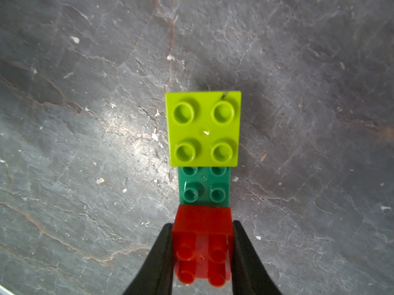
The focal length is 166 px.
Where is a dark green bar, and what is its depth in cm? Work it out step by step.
Pixel: (204, 186)
Endpoints: (178, 187), (229, 187)
Size in the image = 229 - 178 = 51 px
Actual size ≈ 2.9 cm
Depth = focal length · actual size / size in the image = 166 · 2.9 / 51 = 9.4 cm
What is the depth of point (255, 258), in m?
0.064
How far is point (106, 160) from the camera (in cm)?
12.0
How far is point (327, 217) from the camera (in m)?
0.127
